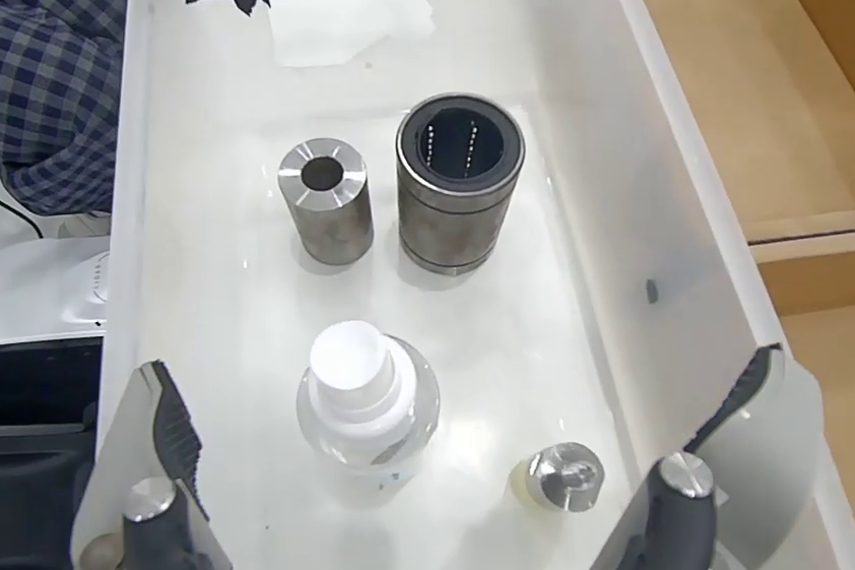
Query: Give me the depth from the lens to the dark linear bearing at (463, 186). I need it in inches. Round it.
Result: About 7in.
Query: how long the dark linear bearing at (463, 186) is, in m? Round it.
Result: 0.08m end to end.
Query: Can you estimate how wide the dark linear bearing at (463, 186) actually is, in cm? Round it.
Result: I'd put it at 5cm.
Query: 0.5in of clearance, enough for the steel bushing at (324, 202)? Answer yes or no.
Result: no
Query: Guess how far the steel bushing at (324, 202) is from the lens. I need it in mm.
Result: Estimated at 203mm.
